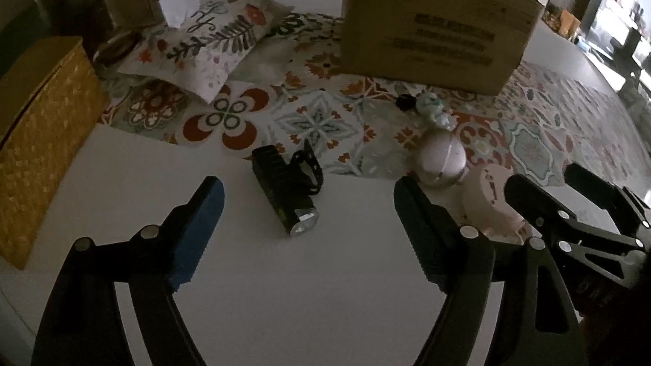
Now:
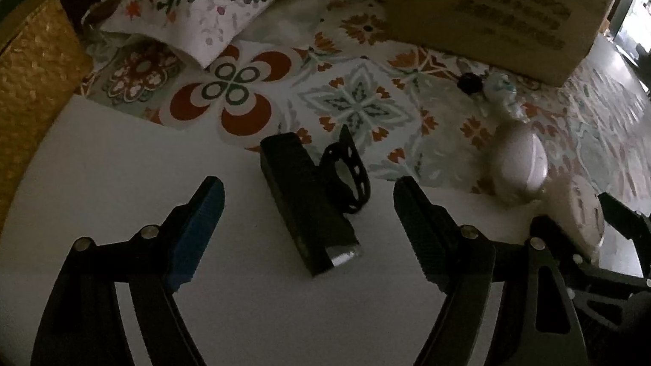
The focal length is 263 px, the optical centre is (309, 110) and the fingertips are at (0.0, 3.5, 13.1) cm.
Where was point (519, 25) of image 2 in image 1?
[447, 52]
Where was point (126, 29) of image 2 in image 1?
[141, 72]
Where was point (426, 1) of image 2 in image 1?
[367, 44]
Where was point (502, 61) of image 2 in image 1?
[438, 81]
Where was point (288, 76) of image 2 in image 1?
[267, 107]
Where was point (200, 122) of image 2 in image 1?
[207, 142]
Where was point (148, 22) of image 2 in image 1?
[159, 67]
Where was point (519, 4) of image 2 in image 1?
[444, 36]
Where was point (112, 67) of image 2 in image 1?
[129, 101]
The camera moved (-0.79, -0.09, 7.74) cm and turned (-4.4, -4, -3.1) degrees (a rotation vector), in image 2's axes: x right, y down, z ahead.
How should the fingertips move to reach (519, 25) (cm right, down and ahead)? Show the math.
Same point in image 1: (447, 52)
Lens distortion: too large to triangulate
Depth ≈ 16.7 cm
Right of the camera ≈ 18.6 cm
Down from the camera ≈ -7.5 cm
From the fingertips = (right, down, depth) − fingertips = (18.6, -7.5, 16.7) − (0.0, 3.5, 13.1) = (18.6, -11.0, 3.6) cm
If I closed now, would that point be between the fingertips? no
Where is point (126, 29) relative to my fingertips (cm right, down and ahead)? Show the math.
Same point in image 1: (141, 72)
Lens distortion: too large to triangulate
Depth ≈ 18.4 cm
Right of the camera ≈ -16.2 cm
Down from the camera ≈ -7.2 cm
From the fingertips = (right, down, depth) − fingertips = (-16.2, -7.2, 18.4) − (0.0, 3.5, 13.1) = (-16.2, -10.7, 5.3) cm
If I closed now, would that point be between the fingertips? no
